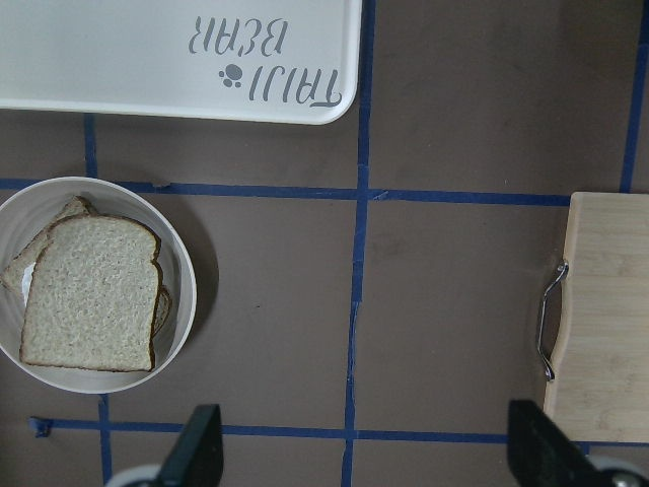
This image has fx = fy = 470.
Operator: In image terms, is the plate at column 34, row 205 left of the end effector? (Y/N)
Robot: Y
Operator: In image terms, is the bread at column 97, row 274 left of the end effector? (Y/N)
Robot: Y
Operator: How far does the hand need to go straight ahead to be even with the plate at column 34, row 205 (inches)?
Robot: It's 10.3 inches.
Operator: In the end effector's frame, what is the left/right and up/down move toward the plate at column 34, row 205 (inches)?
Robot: Shift 10.7 inches to the left and 2.7 inches up.
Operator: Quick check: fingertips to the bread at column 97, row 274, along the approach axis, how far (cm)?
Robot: Roughly 24.4 centimetres.
